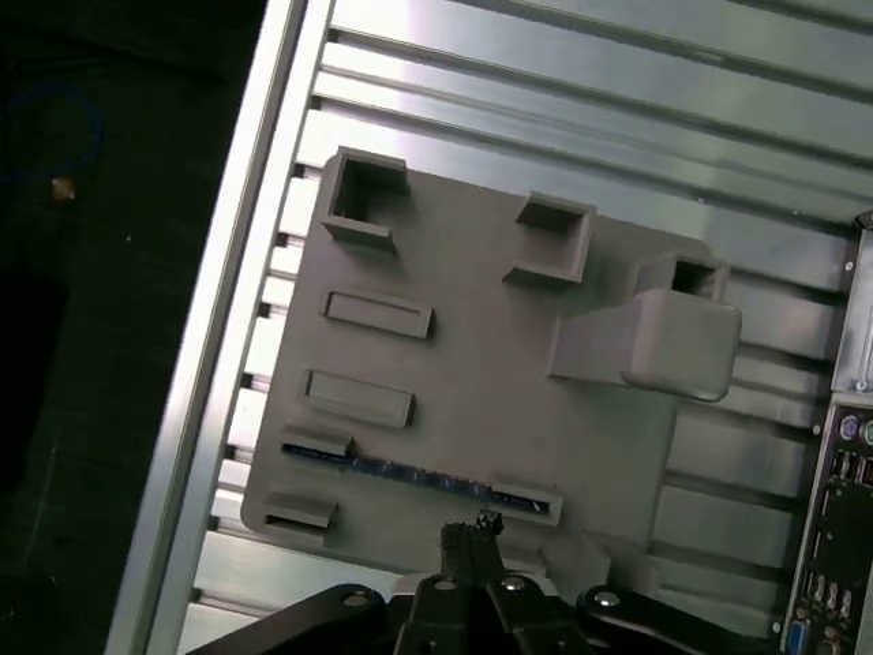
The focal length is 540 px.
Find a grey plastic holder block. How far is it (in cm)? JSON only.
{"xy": [419, 415], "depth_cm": 28.9}
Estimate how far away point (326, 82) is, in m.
0.303
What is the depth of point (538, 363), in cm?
29.1
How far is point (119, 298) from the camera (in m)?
1.111
